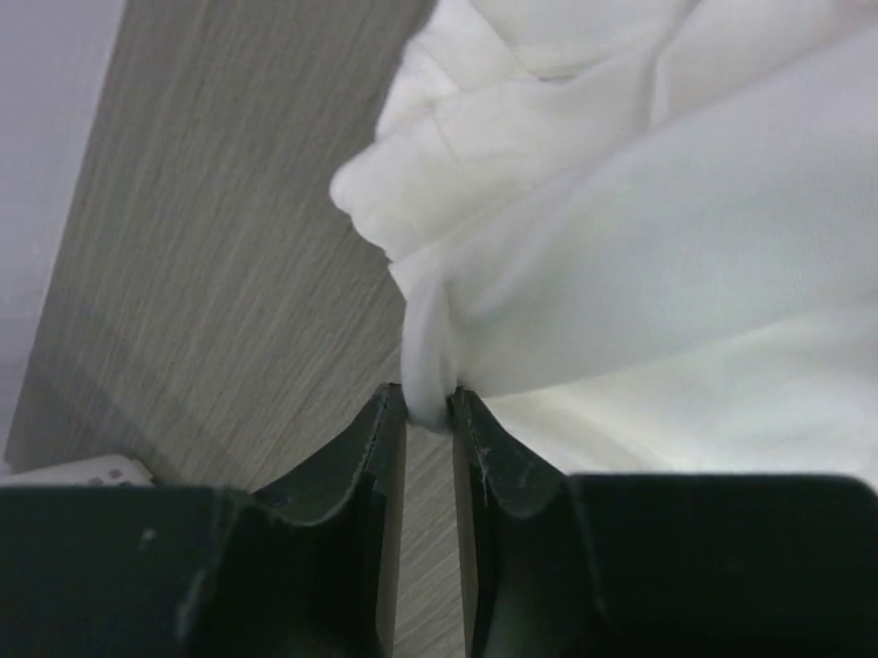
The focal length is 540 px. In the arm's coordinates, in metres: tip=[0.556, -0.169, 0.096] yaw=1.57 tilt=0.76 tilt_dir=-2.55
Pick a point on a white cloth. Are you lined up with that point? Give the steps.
White cloth: pixel (618, 195)
Spot straight below the gripper: (481, 359)
Error right in the picture ≈ 0.037 m
Error up in the picture ≈ 0.054 m
Picture right, in the arm's axes = (cos(yaw), sin(yaw)) = (cos(1.57), sin(1.57)) = (0.001, 1.000)
Picture up, in the arm's axes = (-sin(yaw), cos(yaw)) = (-1.000, 0.001)
Move = error right × picture right + error up × picture up = 0.037 × (0.001, 1.000) + 0.054 × (-1.000, 0.001) = (-0.054, 0.037) m
New position = tip + move = (0.556, -0.169) + (-0.054, 0.037) = (0.502, -0.132) m
Distance to move = √((-0.054)² + 0.037²) = 0.065 m
Lined up (within 0.02 m)? 0.065 ≥ 0.02, so no
